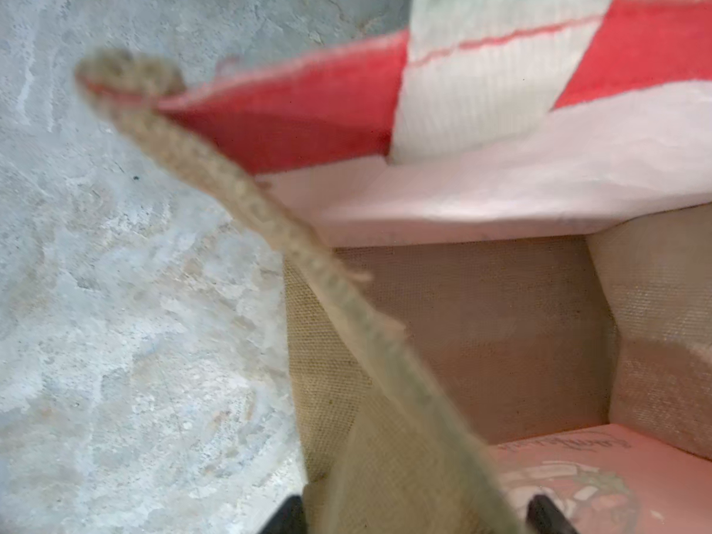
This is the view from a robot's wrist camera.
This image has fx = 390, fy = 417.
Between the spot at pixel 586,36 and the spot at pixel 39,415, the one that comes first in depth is the spot at pixel 586,36.
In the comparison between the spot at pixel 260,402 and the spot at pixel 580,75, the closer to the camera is the spot at pixel 580,75.
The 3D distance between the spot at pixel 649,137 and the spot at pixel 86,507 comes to 14.4 inches.
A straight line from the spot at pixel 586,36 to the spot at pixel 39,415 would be 13.9 inches long.
